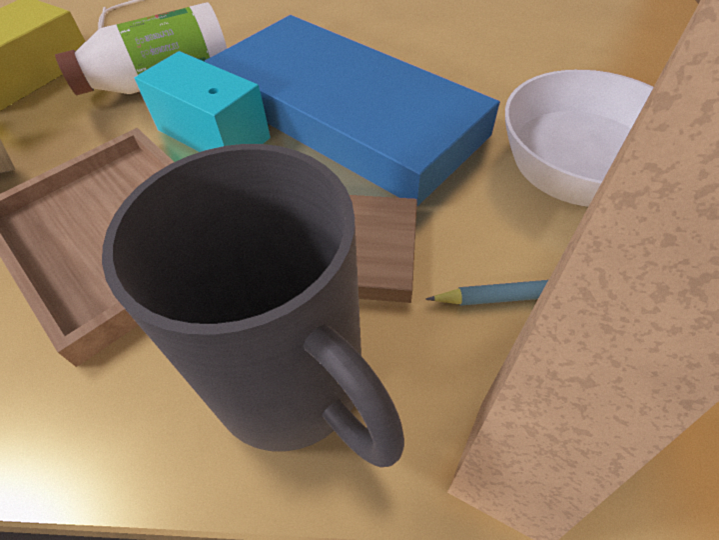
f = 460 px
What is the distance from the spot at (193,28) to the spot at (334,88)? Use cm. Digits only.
12.7
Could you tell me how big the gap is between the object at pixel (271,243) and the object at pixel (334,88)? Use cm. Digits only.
9.5
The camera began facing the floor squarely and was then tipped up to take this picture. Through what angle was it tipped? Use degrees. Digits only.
36
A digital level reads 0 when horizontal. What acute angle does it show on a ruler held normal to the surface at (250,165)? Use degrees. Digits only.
0
